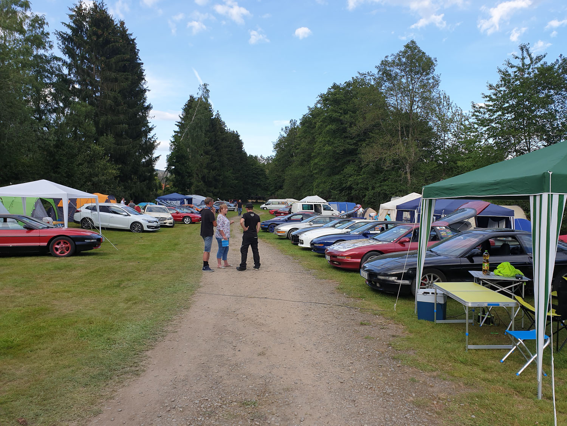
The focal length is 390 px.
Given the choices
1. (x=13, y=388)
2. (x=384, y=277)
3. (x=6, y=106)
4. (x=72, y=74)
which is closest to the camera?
(x=13, y=388)

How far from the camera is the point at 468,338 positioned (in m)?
5.26

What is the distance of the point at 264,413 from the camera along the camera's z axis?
3.36 meters

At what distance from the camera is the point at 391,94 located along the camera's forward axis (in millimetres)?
37156

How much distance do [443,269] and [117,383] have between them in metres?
6.10

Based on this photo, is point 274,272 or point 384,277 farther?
point 274,272

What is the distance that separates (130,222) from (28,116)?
1171 centimetres

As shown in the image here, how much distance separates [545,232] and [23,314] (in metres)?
7.19

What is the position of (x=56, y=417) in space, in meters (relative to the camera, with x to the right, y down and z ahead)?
(-1.89, 1.71, 3.23)

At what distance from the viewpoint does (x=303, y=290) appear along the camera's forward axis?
331 inches

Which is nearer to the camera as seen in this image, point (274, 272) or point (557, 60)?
point (274, 272)

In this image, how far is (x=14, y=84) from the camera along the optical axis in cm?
2348

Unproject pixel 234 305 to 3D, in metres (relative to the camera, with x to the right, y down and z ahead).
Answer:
(-0.88, 1.68, 7.03)

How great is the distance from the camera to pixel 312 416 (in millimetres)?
3326

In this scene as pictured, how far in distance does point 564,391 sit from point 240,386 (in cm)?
319

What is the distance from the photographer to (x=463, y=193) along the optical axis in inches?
214

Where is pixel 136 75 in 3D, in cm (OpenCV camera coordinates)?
(-1594, -1482, 4188)

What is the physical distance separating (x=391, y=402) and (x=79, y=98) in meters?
40.7

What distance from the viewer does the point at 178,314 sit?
6.45 meters

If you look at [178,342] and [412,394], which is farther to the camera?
[178,342]

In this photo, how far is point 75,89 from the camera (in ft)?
119

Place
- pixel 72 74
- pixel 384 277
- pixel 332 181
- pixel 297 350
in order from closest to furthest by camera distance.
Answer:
pixel 297 350 < pixel 384 277 < pixel 72 74 < pixel 332 181

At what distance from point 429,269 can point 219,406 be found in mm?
5375
